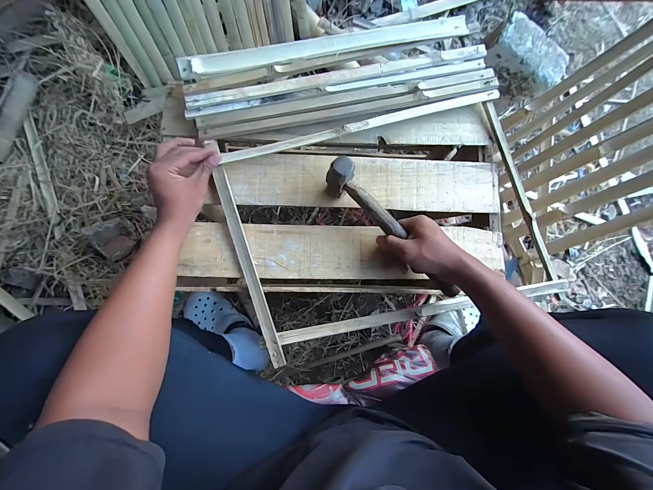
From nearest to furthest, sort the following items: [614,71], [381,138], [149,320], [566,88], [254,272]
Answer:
[149,320] → [254,272] → [381,138] → [614,71] → [566,88]

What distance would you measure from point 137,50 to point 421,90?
70.1 centimetres

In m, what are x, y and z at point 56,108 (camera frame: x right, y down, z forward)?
(-0.731, -0.369, 0.758)

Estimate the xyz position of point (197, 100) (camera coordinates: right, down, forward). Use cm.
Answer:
(-20.9, -23.6, 45.6)

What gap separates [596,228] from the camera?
0.668 m

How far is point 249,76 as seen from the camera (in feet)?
1.537

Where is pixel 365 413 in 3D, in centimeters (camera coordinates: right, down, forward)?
(5.7, 24.7, 41.2)

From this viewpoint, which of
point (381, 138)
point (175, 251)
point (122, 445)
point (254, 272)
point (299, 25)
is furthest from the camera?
point (299, 25)

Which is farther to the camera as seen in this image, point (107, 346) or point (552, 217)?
point (552, 217)

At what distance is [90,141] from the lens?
764 millimetres

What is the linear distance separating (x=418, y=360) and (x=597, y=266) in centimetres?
71.4

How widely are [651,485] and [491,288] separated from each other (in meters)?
0.195

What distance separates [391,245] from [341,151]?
45.6 cm

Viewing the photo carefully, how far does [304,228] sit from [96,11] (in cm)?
69.3

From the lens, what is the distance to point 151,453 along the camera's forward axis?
10.05 inches

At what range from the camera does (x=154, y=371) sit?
32.5 cm

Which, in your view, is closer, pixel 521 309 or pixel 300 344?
pixel 521 309

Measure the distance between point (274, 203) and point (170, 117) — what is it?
0.782 ft

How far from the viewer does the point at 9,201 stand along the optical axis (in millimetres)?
730

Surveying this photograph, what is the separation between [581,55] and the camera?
34.92 inches

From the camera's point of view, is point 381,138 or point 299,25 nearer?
point 381,138

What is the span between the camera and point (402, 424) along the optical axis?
1.333 ft

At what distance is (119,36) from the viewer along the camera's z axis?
66.4cm
